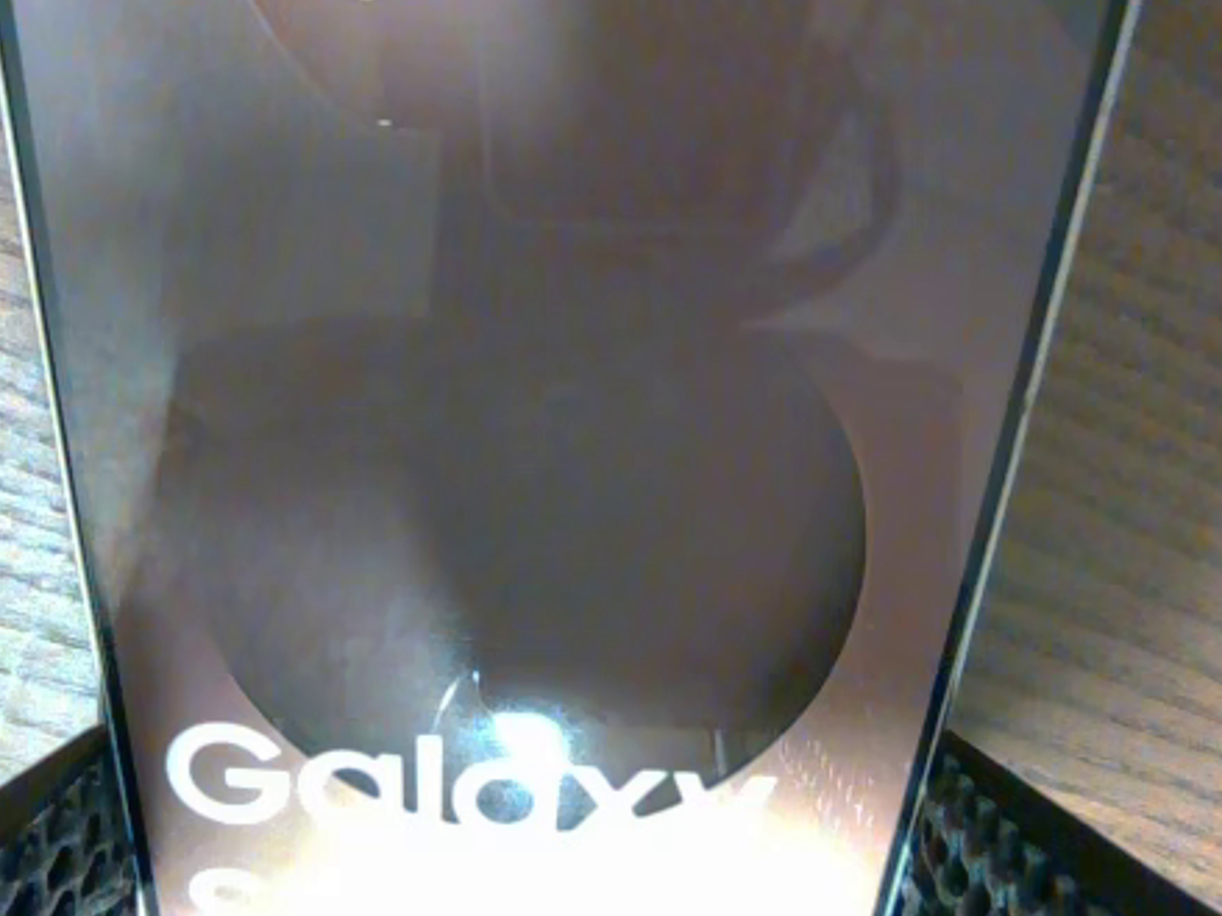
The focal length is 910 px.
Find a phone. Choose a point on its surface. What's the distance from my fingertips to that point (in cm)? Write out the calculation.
Where the fingertips would meet: pixel (514, 783), depth ≈ 9.5 cm
Phone: pixel (552, 251), depth ≈ 6.9 cm
Ahead = object depth − fingertip depth = 6.9 − 9.5 = -2.6 cm
Right of the fingertips ≈ 0.3 cm
Down from the fingertips ≈ -5.0 cm
Straight-line distance = √(ahead² + right² + down²) = √((-2.6)² + 0.3² + (-5.0)²) = 5.6 cm
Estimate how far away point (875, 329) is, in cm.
7.2
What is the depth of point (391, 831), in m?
0.089
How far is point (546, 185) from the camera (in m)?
0.067
